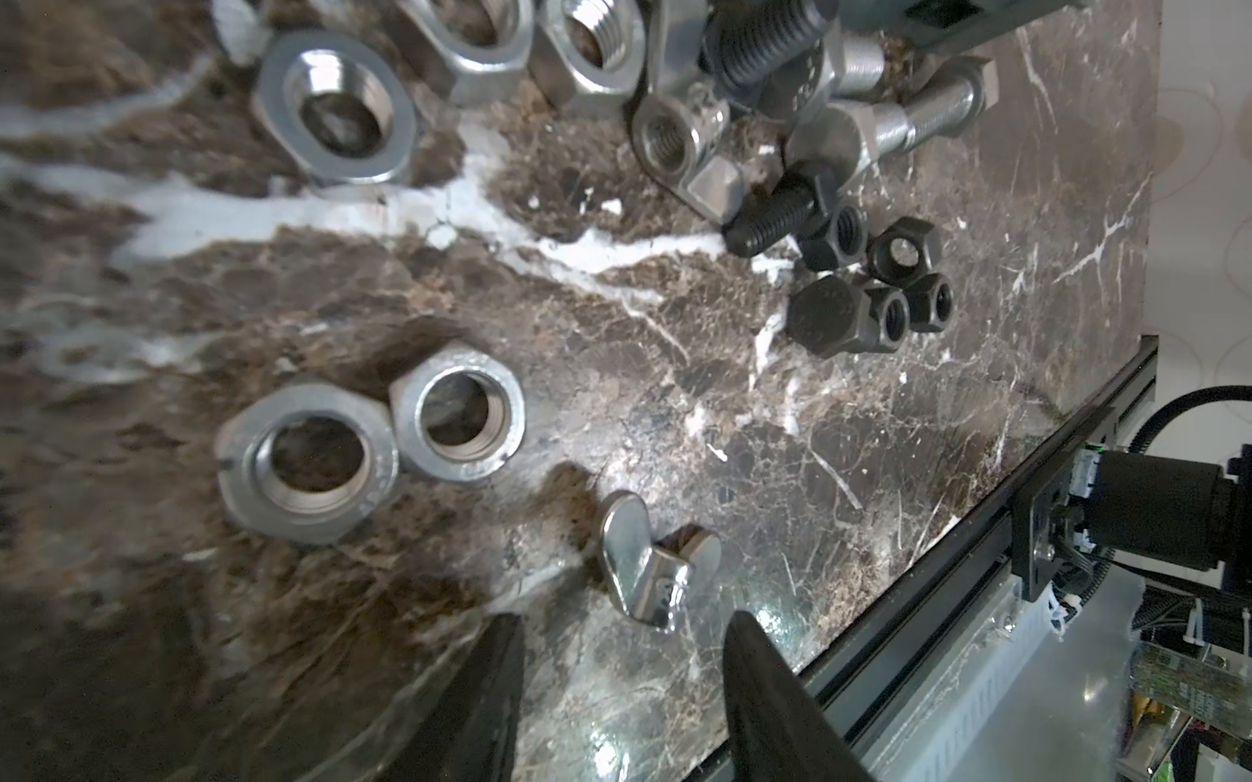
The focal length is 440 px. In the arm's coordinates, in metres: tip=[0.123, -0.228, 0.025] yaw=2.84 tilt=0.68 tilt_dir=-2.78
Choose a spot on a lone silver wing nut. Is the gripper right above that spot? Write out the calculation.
Lone silver wing nut: at (653, 576)
Spot straight below the gripper: (572, 598)
Offset right in the picture ≈ 0.013 m
Offset up in the picture ≈ 0.008 m
Picture right, in the arm's axes = (cos(yaw), sin(yaw)) = (cos(2.84), sin(2.84)) = (-0.955, 0.297)
Picture up, in the arm's axes = (-sin(yaw), cos(yaw)) = (-0.297, -0.955)
Move = offset right * picture right + offset up * picture up = 0.013 * (-0.955, 0.297) + 0.008 * (-0.297, -0.955) = (-0.015, -0.004) m
Target = tip + move = (0.123, -0.228) + (-0.015, -0.004) = (0.108, -0.232) m
Distance to move = sqrt((-0.015)^2 + (-0.004)^2) = 0.016 m
Lined up (within 0.02 m)? 0.016 < 0.02, so yes
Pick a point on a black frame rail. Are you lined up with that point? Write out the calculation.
Black frame rail: at (982, 529)
Spot straight below the gripper: (572, 598)
Offset right in the picture ≈ 0.260 m
Offset up in the picture ≈ -0.035 m, after correcting for the viewing angle (in raw pixels, the point is above the landing spot)
Picture right, in the arm's axes = (cos(yaw), sin(yaw)) = (cos(2.84), sin(2.84)) = (-0.955, 0.297)
Picture up, in the arm's axes = (-sin(yaw), cos(yaw)) = (-0.297, -0.955)
Move = offset right * picture right + offset up * picture up = 0.260 * (-0.955, 0.297) + (-0.035) * (-0.297, -0.955) = (-0.238, 0.111) m
Target = tip + move = (0.123, -0.228) + (-0.238, 0.111) = (-0.115, -0.117) m
Distance to move = sqrt((-0.238)^2 + 0.111^2) = 0.263 m
Lined up (within 0.02 m)? 0.263 >= 0.02, so no
